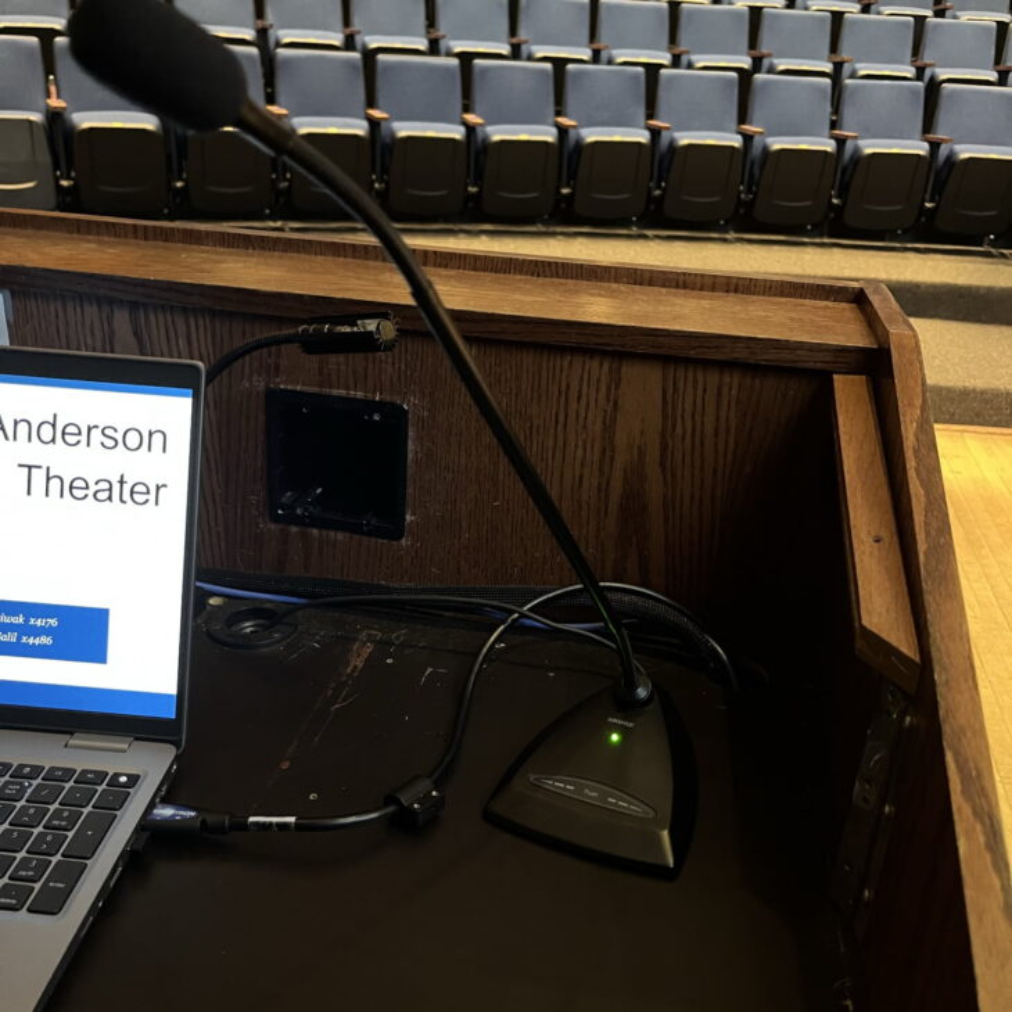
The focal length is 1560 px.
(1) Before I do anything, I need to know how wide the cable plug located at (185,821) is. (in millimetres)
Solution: 16 mm
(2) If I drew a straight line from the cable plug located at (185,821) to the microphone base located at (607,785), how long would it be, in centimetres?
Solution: 24.0 cm
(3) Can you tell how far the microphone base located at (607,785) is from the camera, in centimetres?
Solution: 90.1 cm
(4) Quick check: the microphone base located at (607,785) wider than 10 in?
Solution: no
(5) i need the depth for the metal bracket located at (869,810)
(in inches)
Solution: 32.3 in
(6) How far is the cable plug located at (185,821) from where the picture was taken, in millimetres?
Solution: 869 mm
